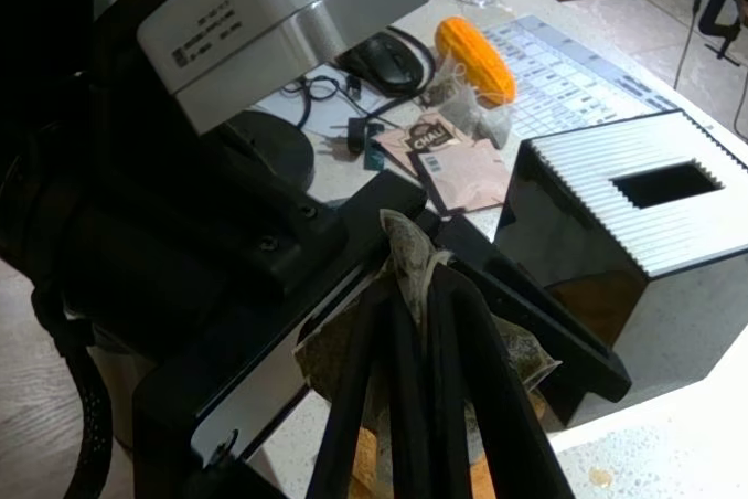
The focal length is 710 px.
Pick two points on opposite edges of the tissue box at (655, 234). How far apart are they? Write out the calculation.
Physical size ~ 19.4 cm
Edge pixels: (621, 122), (700, 379)
Size in pixels = sqrt((700 - 621)**2 + (379 - 122)**2) = 269 px
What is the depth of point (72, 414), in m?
1.433
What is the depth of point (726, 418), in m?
0.511
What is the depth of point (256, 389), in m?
0.181
